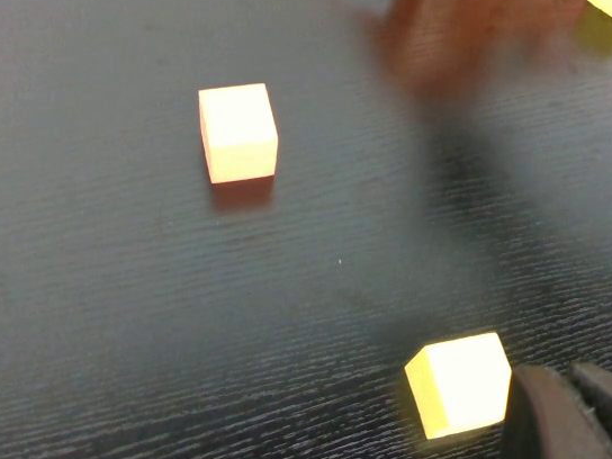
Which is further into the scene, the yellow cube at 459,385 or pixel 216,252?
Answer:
pixel 216,252
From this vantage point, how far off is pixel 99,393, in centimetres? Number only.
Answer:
32.0
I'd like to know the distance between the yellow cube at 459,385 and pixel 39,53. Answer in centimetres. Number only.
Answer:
31.1
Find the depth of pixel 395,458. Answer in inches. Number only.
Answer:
12.6
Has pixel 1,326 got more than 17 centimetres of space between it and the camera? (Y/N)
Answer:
Y
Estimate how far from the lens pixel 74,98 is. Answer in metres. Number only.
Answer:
0.403
